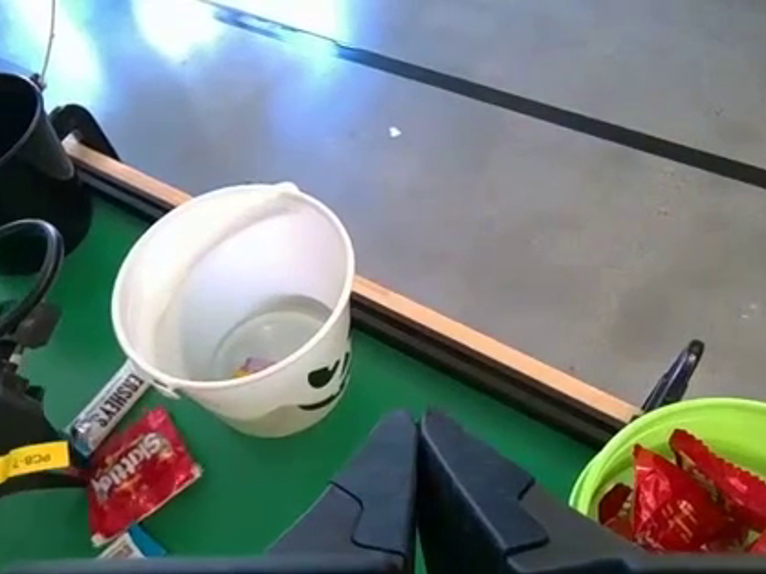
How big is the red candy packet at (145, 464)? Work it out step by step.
Actual size ≈ 7.2 cm
Edge pixels: (90, 502), (181, 441)
Size in the image = √((181 - 90)² + (502 - 441)²) = 110 px
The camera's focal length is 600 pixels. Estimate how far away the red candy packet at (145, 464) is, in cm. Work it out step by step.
Depth = focal length · actual size / size in the image = 600 · 7.2 / 110 = 39.3 cm
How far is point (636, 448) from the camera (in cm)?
28.2
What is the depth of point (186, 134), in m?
2.038
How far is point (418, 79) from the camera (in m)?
2.023
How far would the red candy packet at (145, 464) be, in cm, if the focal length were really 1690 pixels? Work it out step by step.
Depth = focal length · actual size / size in the image = 1690 · 7.2 / 110 = 110.6 cm
